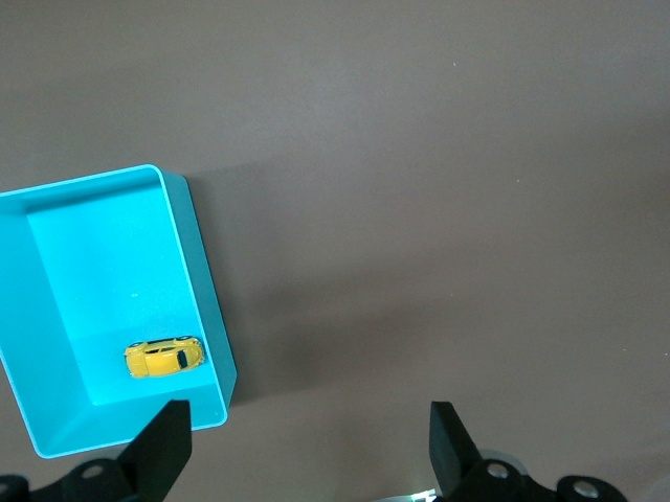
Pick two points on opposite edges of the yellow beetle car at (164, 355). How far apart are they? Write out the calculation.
True size ≈ 4.7 cm
Opposite edges: (162, 340), (167, 374)
Size in pixels = sqrt((167 - 162)^2 + (374 - 340)^2) = 34 px
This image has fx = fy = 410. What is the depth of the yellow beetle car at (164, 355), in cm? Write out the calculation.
Depth = focal length * true size / size in pixels = 410 * 4.7 / 34 = 56.7 cm
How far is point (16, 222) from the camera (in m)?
0.519
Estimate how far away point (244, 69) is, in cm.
51.7
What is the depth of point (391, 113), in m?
0.530
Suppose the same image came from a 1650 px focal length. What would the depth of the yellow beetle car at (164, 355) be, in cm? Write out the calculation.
Depth = focal length * true size / size in pixels = 1650 * 4.7 / 34 = 228.1 cm
